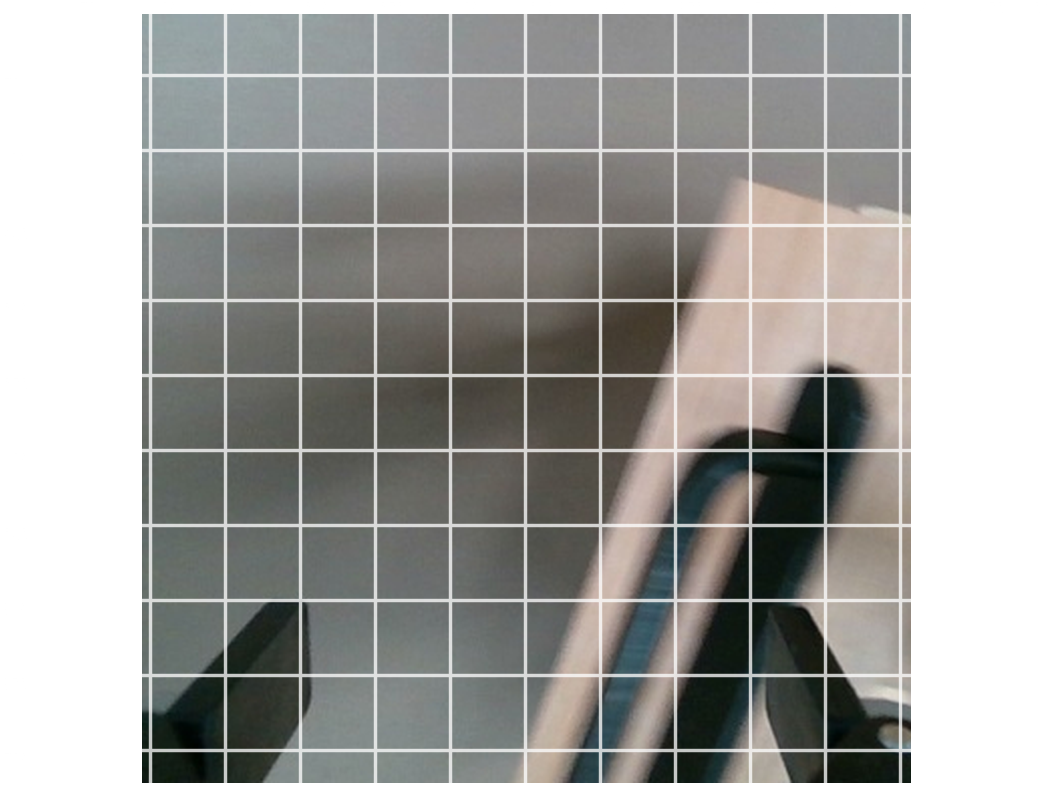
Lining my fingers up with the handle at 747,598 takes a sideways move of 5.6cm to the right.
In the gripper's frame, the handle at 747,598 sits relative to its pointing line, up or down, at 3.1cm down.
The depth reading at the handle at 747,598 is 21.5cm.
